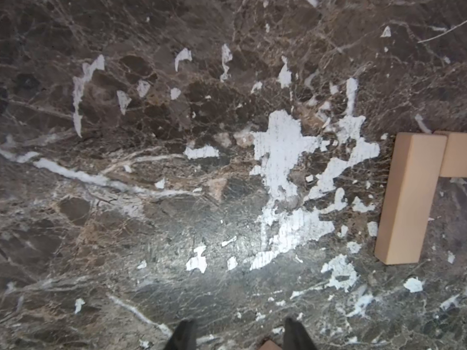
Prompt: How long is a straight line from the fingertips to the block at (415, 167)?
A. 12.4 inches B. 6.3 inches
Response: B.

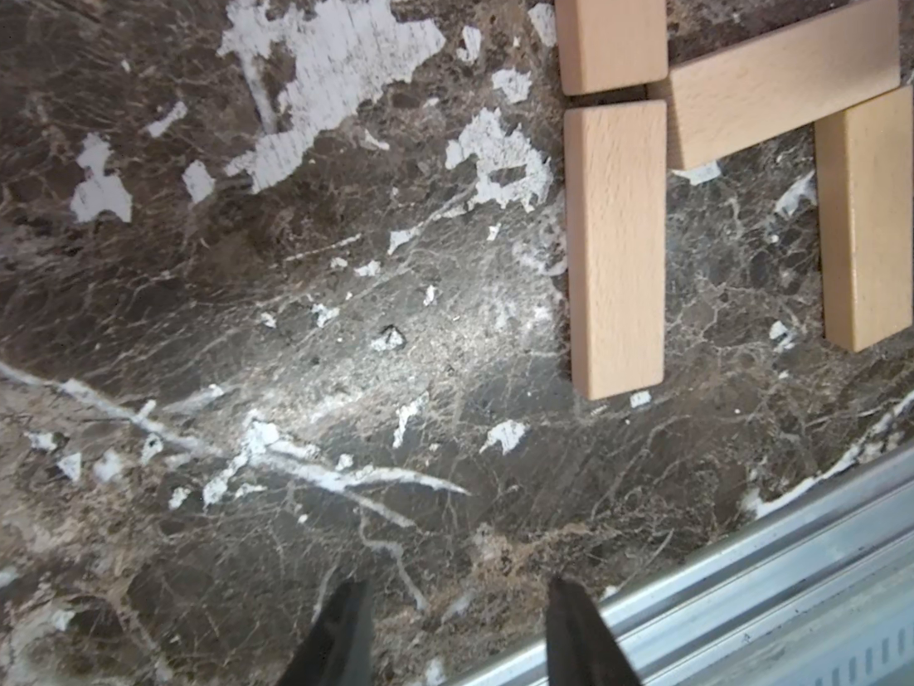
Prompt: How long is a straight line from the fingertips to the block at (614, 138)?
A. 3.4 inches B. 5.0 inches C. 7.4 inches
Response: B.

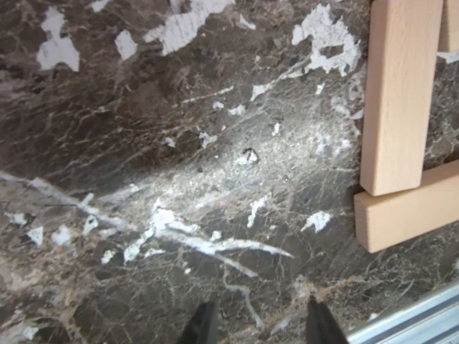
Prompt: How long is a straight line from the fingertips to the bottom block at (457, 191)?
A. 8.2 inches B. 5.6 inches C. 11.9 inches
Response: B.

